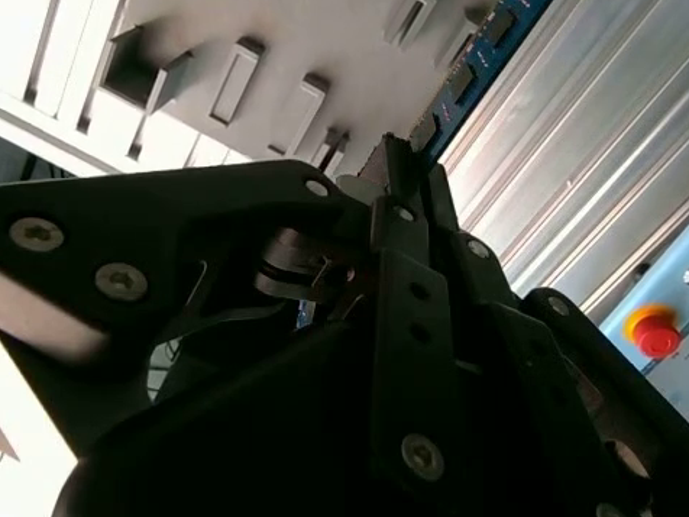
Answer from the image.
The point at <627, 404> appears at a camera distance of 10.4cm.
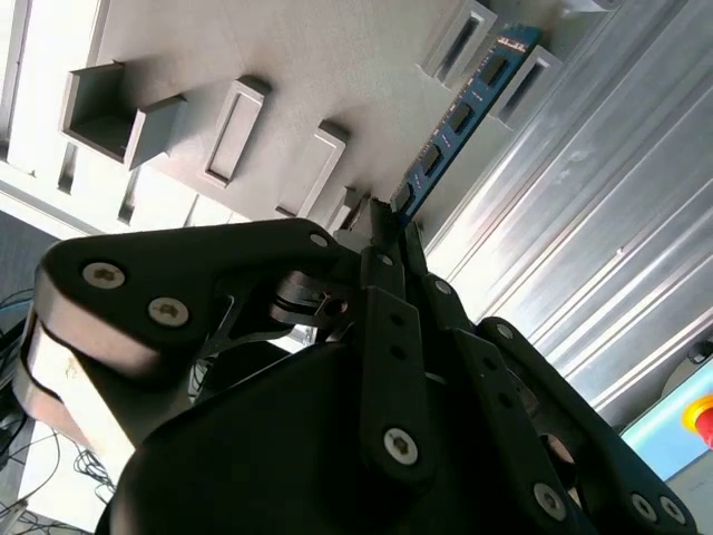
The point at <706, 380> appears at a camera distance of 26.5cm.
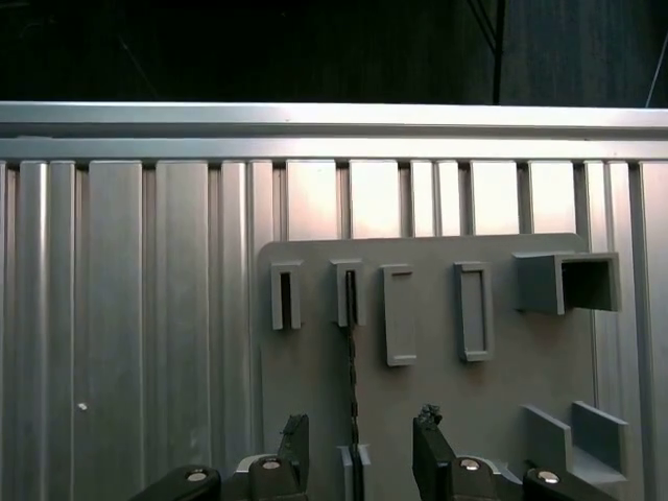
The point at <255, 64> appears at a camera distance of 108.6cm.
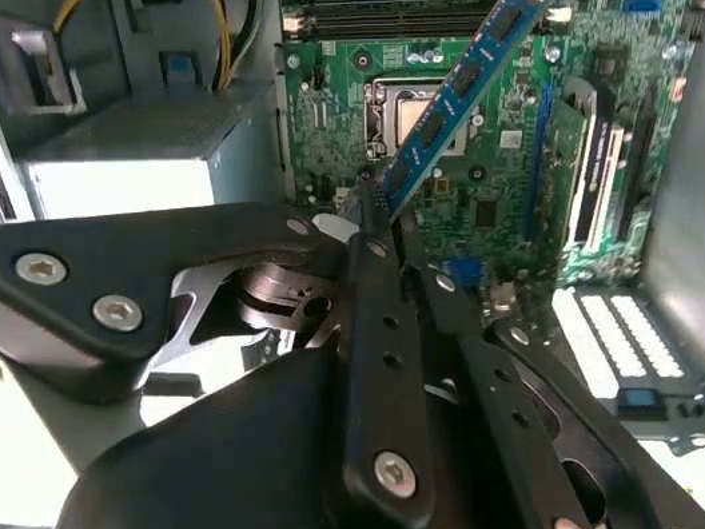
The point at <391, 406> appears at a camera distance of 7.7cm.
